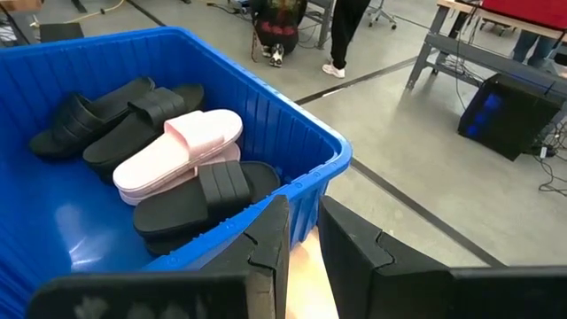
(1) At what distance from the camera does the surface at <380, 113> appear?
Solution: 257.6cm from the camera.
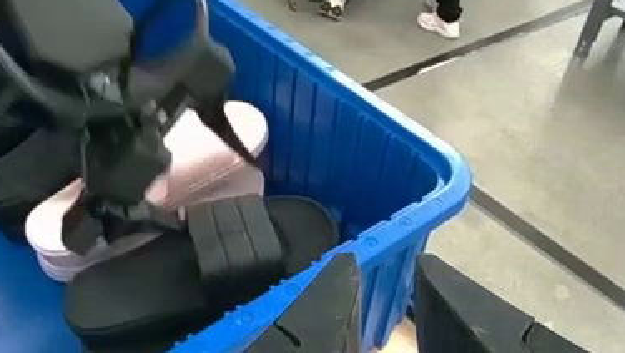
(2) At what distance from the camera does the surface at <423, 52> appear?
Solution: 285.6cm from the camera.
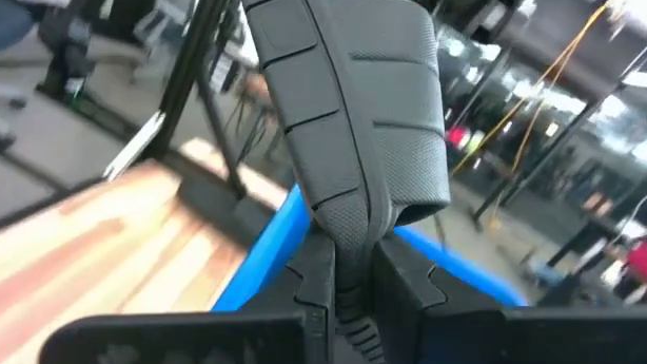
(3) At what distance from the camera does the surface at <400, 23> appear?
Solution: 10.7cm from the camera.
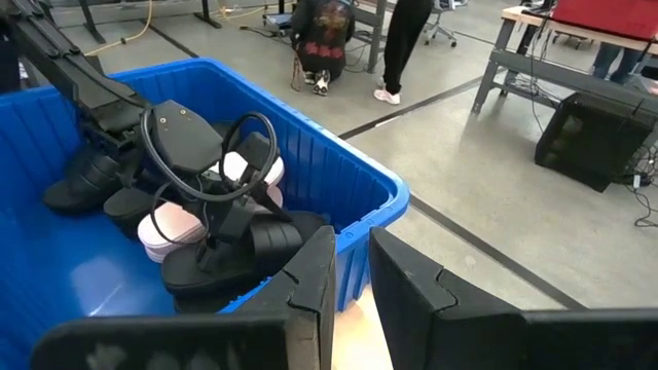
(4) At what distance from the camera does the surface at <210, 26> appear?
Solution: 452.9cm from the camera.
